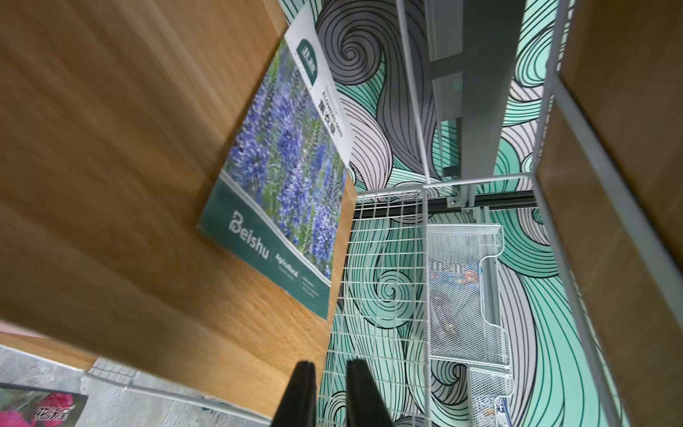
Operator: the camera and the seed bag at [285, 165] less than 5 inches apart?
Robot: Nope.
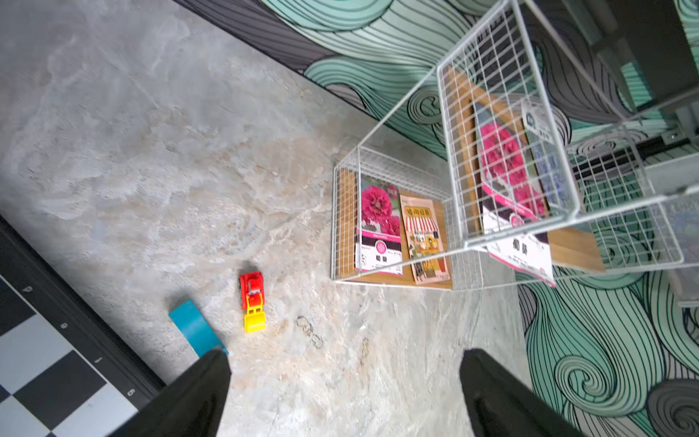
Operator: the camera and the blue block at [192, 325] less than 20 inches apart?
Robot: Yep.
